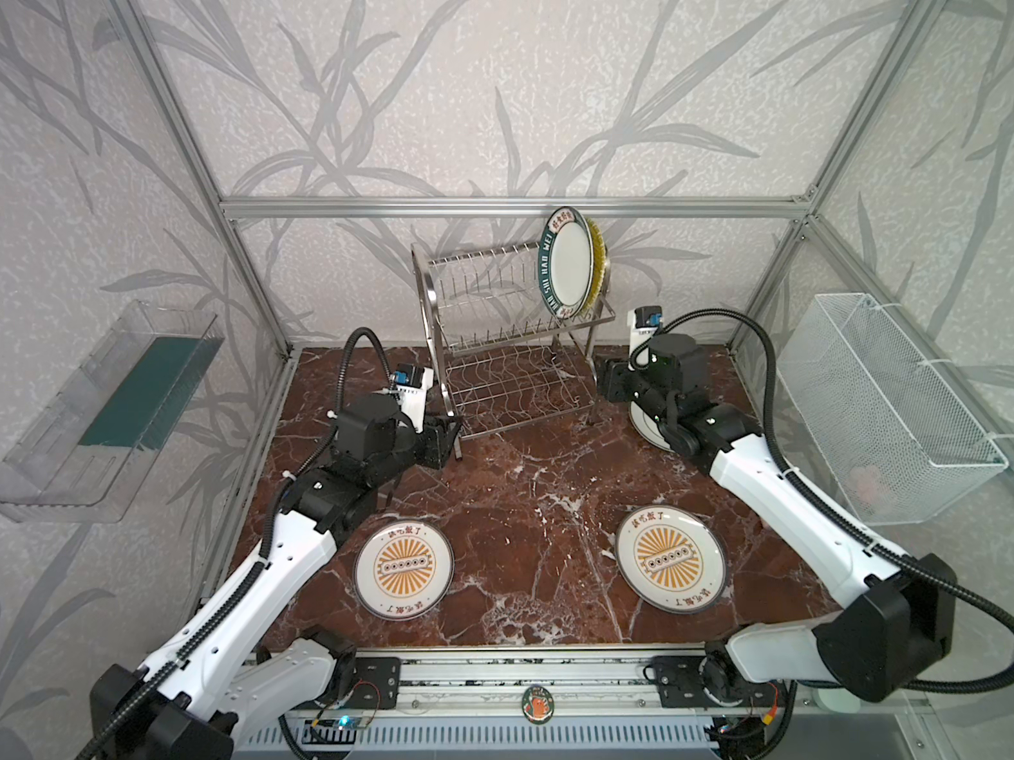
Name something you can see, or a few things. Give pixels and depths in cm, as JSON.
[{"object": "yellow woven pattern plate", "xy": [602, 272], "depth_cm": 80.8}]
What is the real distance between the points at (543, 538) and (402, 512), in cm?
28.2
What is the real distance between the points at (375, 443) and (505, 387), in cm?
57.0
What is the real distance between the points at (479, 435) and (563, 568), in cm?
29.9
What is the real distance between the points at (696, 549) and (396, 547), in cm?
56.5
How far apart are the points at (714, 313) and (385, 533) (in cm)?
68.1
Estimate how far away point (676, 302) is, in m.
1.20
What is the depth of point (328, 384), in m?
1.16
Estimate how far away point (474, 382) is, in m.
1.11
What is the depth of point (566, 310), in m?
0.89
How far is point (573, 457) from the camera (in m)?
1.03
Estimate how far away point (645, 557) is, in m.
0.88
